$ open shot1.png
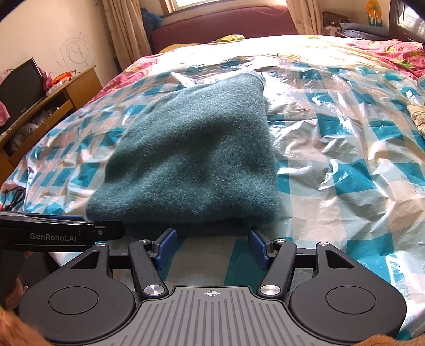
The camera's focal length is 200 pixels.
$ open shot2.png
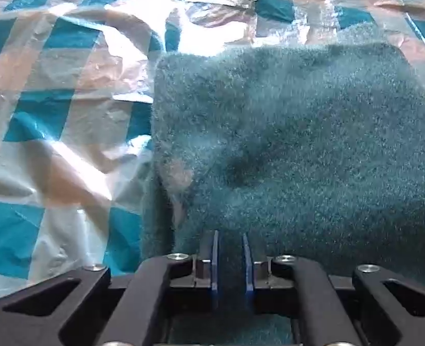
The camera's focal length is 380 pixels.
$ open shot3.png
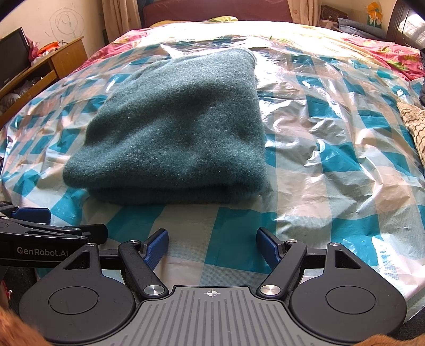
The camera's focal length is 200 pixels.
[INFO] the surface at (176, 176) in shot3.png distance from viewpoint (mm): 168
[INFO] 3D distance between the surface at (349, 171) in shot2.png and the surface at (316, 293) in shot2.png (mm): 129
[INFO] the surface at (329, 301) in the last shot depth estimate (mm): 47
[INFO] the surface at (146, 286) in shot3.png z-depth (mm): 58
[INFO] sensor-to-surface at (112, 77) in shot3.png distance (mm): 406
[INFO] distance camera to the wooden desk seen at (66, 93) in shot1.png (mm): 1042
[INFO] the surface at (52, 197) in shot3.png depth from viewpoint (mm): 210
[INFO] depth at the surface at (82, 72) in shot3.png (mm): 563
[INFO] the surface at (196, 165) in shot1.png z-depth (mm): 205
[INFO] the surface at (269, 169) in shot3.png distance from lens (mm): 206
